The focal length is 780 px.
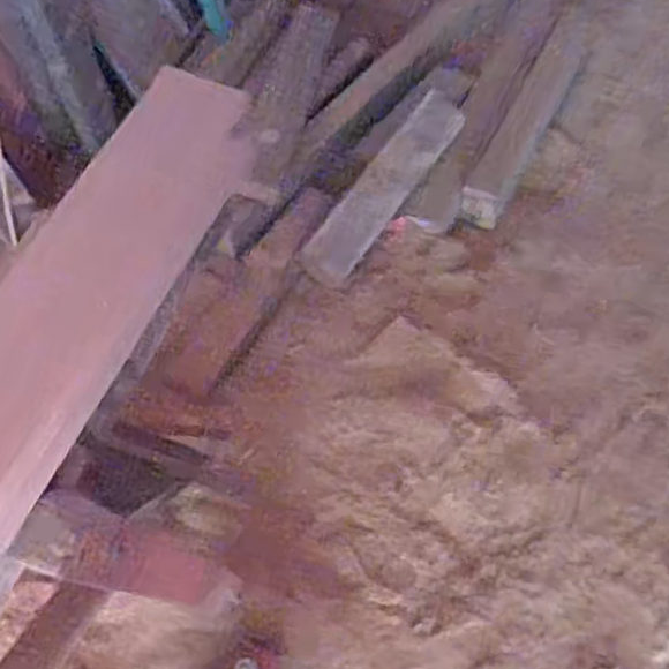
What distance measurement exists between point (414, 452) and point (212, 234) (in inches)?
22.44

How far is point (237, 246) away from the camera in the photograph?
1531mm

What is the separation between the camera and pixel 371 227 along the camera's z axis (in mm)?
1575

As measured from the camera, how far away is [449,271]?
1.567 m

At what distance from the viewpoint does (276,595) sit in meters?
1.312

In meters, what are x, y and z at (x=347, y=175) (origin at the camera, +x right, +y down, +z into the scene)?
(0.027, -0.322, 1.577)

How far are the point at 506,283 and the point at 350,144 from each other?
16.85 inches

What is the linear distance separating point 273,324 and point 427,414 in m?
0.339

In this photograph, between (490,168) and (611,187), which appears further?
(611,187)

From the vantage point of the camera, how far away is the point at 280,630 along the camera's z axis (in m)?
1.290

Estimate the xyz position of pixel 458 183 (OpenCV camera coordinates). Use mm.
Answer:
(250, -303, 1569)

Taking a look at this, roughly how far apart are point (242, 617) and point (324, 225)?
2.483 feet

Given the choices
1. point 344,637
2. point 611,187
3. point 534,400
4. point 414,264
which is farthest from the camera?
point 611,187

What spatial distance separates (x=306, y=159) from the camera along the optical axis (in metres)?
1.580

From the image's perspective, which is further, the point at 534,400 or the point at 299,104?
the point at 299,104

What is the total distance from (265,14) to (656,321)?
107.9cm

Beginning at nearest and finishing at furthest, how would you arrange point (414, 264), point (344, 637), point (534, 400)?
point (344, 637)
point (534, 400)
point (414, 264)

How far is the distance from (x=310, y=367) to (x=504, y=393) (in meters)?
0.363

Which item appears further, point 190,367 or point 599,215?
point 599,215

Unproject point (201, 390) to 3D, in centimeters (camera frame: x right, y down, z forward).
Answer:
(-23.9, 10.1, 139.1)

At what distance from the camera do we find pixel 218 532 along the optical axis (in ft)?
4.362

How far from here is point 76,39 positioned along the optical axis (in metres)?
1.523

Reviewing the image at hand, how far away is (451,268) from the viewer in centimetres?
156.9
